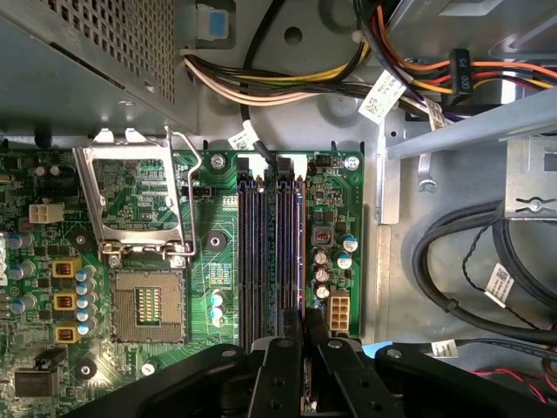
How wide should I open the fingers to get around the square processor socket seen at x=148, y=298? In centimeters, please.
3.8 centimeters

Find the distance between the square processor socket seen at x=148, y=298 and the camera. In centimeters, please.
19.1 centimeters

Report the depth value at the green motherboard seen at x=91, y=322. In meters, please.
0.190 meters

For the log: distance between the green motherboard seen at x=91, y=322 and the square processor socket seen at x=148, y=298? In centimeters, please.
3.4 centimeters

